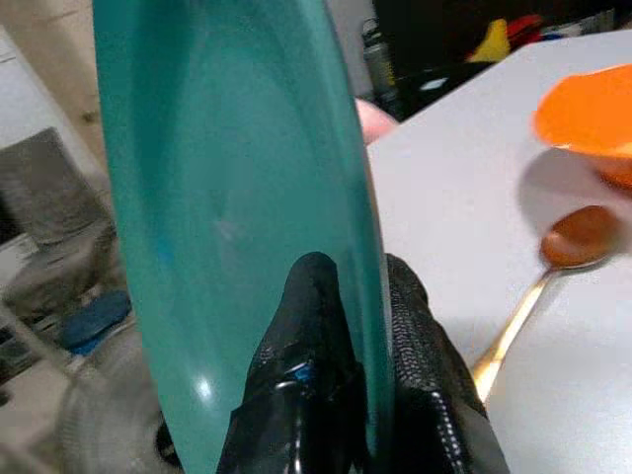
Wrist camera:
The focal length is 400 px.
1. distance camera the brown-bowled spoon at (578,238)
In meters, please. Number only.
0.276
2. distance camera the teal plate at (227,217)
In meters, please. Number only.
0.154
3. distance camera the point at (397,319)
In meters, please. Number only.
0.069
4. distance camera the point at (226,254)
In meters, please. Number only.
0.163
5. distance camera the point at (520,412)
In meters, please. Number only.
0.210
